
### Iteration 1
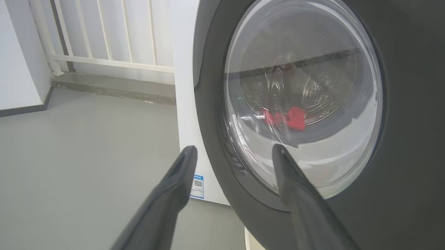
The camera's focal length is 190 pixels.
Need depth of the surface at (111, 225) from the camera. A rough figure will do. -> approximately 24 inches
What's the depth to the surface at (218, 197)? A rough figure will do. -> approximately 25 inches

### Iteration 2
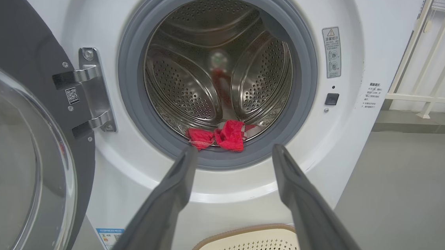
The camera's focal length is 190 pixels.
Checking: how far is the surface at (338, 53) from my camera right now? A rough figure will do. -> approximately 12 inches

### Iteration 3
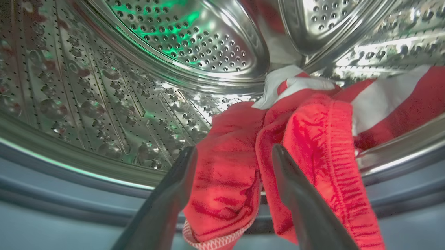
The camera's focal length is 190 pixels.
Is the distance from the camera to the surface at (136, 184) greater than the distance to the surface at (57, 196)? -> yes
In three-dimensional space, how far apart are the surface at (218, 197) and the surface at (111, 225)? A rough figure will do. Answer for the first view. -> approximately 13 inches
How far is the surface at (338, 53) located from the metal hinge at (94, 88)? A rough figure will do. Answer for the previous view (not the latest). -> approximately 15 inches
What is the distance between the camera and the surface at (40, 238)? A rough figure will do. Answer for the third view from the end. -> approximately 22 inches
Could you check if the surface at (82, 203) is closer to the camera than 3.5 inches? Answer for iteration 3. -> no
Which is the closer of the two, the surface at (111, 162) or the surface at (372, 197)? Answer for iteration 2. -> the surface at (111, 162)
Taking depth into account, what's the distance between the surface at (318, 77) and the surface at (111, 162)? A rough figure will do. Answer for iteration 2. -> approximately 16 inches
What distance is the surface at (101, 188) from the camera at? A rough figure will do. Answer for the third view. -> approximately 6 inches
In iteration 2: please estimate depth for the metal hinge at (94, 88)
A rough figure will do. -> approximately 12 inches
